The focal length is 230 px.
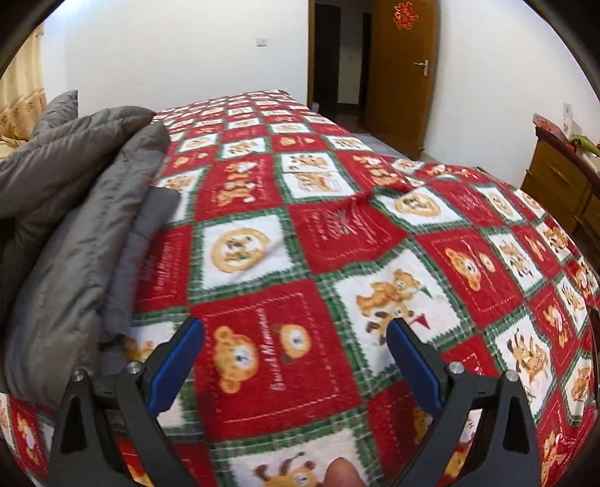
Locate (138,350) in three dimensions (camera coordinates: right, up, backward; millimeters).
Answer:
(-111, -68, -128)

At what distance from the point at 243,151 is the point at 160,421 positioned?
377 millimetres

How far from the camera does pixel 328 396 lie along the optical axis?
0.372 feet

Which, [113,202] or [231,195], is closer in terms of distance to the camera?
[113,202]

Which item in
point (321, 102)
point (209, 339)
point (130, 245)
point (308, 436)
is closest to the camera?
point (308, 436)

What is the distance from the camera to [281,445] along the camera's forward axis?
0.305 ft

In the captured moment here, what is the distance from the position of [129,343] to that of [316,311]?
5.62 inches

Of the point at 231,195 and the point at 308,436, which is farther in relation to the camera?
the point at 231,195

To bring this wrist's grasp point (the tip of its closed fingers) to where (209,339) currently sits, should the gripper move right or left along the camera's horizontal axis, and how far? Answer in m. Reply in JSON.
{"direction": "left", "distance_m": 0.057}

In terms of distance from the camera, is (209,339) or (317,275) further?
(317,275)

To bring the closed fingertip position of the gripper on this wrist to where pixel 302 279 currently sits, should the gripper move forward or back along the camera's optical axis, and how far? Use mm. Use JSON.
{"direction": "forward", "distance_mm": 41}

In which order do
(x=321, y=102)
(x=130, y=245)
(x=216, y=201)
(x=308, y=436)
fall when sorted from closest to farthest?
(x=308, y=436) → (x=130, y=245) → (x=216, y=201) → (x=321, y=102)

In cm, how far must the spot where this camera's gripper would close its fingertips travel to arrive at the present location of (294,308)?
2.5

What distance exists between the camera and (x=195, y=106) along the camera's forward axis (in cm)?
90.4

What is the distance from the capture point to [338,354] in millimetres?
131

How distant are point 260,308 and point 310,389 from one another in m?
0.065

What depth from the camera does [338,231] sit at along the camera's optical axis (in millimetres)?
205

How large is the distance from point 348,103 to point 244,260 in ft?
14.513

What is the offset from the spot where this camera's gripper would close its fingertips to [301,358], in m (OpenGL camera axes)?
(0.004, -0.026, -0.001)

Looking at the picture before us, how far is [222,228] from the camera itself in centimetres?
21.2

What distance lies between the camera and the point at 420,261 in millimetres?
158

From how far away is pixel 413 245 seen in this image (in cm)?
17.2

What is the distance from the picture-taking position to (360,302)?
0.507ft

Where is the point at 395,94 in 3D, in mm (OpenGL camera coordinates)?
(1024, 1617, -1725)

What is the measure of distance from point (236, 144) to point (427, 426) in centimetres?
45.8

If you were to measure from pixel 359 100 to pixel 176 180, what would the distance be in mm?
4337

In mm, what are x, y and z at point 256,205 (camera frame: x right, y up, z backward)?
(-39, 52, -237)
